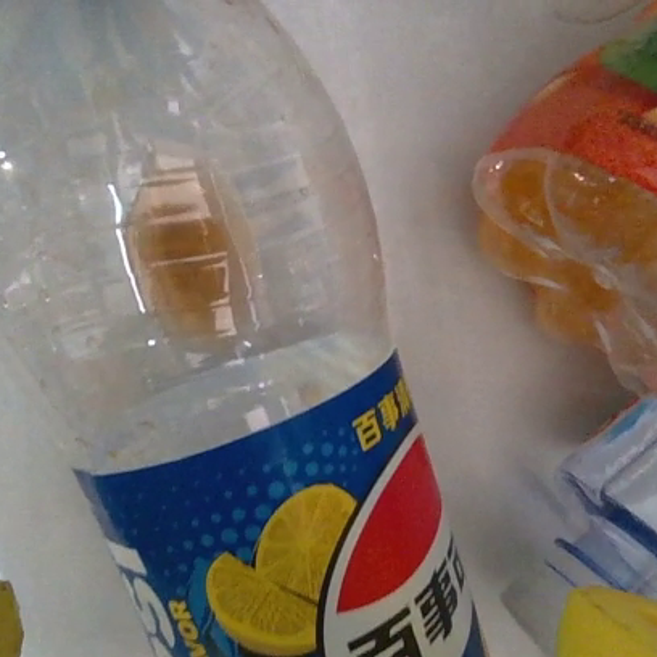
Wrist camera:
Q: If a vertical line through the gripper splits the frame and I delete the piece holding the crushed orange-labelled bottle at pixel <638, 226>, is it the right or left piece that gets deleted?
A: right
Q: Drag the crushed orange-labelled bottle at pixel <638, 226> horizontally toward the nearest side edge of the frame. Which of its sides is at the front, right or left?
A: right
